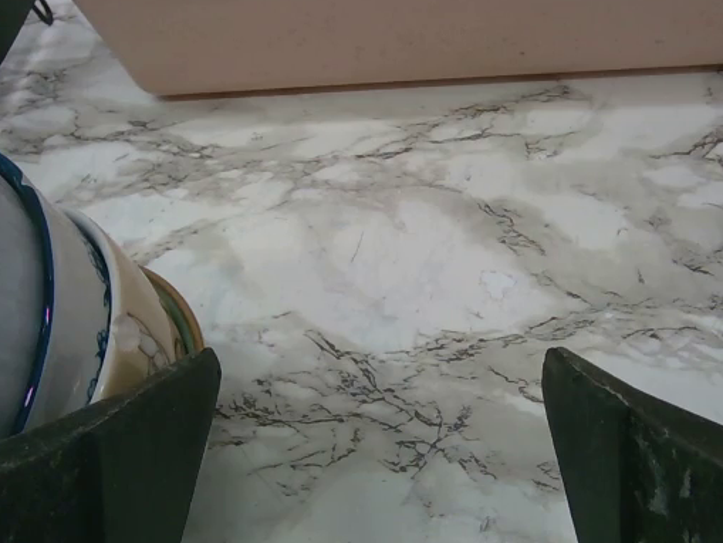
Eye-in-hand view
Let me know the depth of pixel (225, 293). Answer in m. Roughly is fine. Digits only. 0.27
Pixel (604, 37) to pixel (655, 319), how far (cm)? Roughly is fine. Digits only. 15
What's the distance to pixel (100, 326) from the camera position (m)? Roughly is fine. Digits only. 0.14
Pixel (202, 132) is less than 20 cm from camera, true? Nope
